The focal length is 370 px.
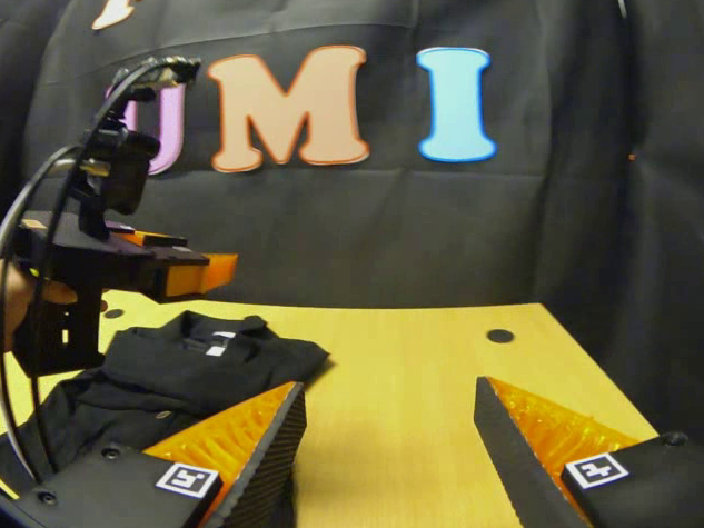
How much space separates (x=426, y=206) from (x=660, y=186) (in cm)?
60.1

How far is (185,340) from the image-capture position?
0.62m

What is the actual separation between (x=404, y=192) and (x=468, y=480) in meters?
0.63

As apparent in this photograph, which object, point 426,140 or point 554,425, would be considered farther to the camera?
point 426,140

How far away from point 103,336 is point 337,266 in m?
0.55

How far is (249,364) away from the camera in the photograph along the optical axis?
52.3cm

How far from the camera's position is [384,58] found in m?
0.68

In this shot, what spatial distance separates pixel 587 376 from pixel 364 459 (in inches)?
15.14

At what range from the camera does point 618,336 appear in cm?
79.2

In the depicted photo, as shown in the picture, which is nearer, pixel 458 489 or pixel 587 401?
pixel 458 489

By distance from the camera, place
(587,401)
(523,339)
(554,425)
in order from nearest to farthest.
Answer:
(554,425), (587,401), (523,339)

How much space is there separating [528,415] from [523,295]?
77.3cm

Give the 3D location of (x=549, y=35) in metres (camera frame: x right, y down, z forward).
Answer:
(0.453, -0.611, 0.607)

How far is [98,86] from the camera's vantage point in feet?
2.41

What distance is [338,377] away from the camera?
51.8cm

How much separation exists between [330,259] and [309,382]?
0.37 metres

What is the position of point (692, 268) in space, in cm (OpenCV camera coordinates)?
(76.9, 1.7, 56.4)

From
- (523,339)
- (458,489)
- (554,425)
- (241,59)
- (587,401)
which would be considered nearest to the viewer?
(554,425)

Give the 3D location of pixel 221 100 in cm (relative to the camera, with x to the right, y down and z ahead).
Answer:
(-30.6, -42.3, 73.2)

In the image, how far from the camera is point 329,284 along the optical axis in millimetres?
830

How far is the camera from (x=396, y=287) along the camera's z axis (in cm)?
81.6

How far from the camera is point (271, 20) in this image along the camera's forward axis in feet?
2.19

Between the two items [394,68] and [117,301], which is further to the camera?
[117,301]
